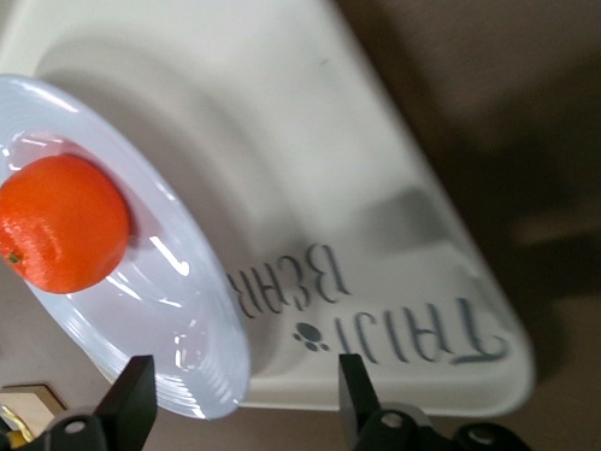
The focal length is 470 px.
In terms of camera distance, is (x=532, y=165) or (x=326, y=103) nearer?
(x=532, y=165)

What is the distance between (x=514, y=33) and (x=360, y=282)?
0.372ft

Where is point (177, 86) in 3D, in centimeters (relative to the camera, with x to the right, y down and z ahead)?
(-5.3, -6.0, 19.7)

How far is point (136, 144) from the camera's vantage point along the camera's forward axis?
0.768ft

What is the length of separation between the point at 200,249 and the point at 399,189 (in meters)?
0.106

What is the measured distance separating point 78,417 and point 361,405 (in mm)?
71

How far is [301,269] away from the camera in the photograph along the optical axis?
0.715 feet

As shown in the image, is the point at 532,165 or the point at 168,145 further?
the point at 168,145

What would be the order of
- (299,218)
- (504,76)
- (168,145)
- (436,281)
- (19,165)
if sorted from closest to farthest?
(504,76) < (436,281) < (299,218) < (168,145) < (19,165)

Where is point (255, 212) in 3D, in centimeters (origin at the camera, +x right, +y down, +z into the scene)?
(-2.1, -0.6, 21.4)

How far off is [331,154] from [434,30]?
57 millimetres

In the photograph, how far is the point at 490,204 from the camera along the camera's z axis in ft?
0.509

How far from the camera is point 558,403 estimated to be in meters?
0.185

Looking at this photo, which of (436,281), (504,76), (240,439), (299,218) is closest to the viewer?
(504,76)

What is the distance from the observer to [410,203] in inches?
6.60

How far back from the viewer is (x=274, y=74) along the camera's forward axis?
168 mm

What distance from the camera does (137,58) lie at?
20.0 cm

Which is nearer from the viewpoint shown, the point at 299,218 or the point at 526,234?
the point at 526,234

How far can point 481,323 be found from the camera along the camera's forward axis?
179 mm

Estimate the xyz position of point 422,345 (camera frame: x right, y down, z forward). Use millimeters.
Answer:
(51, 51, 203)

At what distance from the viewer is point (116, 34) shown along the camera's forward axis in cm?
19.9

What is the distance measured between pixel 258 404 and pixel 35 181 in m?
0.182
